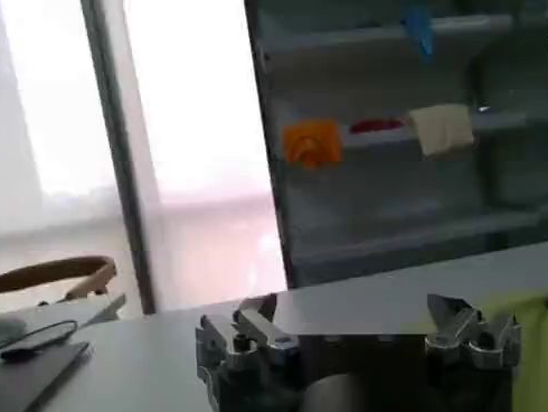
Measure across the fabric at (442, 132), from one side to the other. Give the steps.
True size ≈ 15.2 cm
Edges: (437, 106), (446, 150)
Size in pixels = √((446 − 437)² + (150 − 106)²) = 45 px
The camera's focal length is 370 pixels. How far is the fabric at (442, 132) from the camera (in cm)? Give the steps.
Depth = focal length × true size / size in pixels = 370 × 15.2 / 45 = 125.0 cm
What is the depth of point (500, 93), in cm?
146.0
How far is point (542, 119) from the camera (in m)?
1.25
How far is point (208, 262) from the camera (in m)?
1.78
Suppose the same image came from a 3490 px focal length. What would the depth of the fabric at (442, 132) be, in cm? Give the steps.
Depth = focal length × true size / size in pixels = 3490 × 15.2 / 45 = 1178.8 cm
